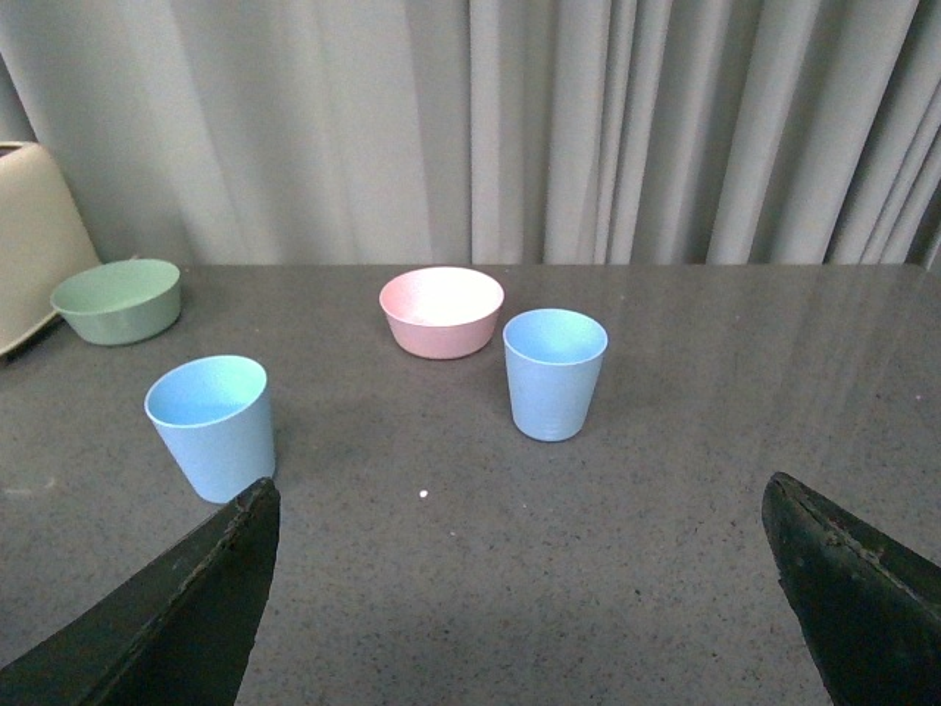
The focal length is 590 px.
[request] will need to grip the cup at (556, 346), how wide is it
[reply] 6.6 cm
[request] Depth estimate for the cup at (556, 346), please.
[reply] 47.8 cm
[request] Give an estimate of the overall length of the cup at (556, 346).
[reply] 10.5 cm
